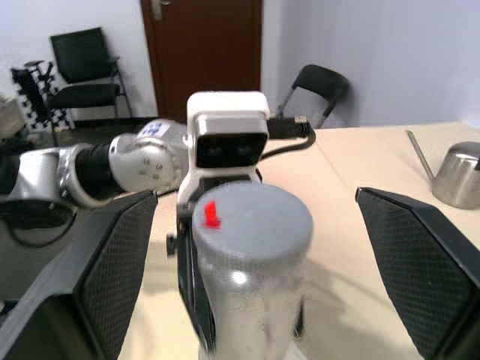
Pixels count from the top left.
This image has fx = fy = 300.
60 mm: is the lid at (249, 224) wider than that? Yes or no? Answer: no
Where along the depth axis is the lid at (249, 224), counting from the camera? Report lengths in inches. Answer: 3.7
